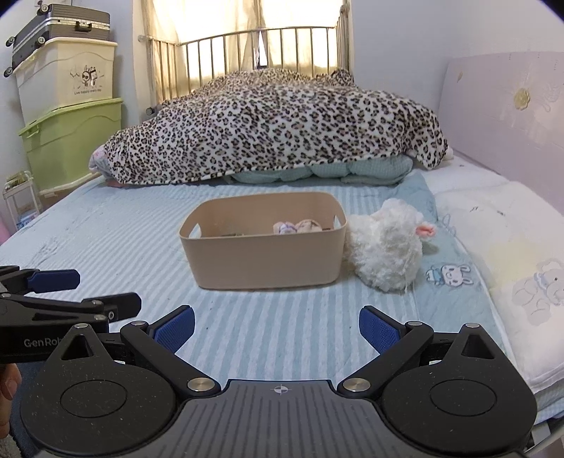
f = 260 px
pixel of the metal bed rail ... [254, 49]
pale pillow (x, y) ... [500, 246]
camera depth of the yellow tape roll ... not in this picture
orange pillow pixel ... no orange pillow visible
